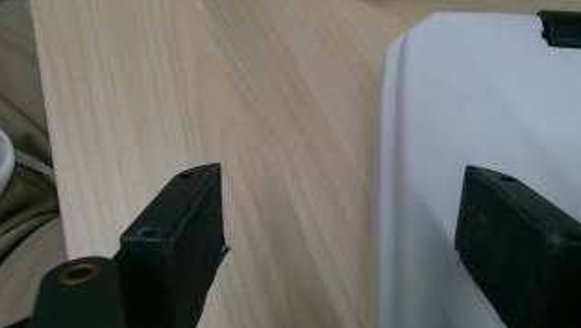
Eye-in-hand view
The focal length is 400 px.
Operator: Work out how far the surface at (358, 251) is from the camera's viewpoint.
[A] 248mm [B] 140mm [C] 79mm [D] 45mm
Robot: B
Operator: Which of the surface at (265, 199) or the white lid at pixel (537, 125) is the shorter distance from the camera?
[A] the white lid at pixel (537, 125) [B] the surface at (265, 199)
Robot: A
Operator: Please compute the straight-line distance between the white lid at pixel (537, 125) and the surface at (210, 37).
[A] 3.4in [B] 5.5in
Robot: B
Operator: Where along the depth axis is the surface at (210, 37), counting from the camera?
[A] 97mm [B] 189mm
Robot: B
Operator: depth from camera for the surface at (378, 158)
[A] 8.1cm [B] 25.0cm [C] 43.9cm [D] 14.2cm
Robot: D
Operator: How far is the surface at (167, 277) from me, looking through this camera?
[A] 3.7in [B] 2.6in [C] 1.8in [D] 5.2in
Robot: B
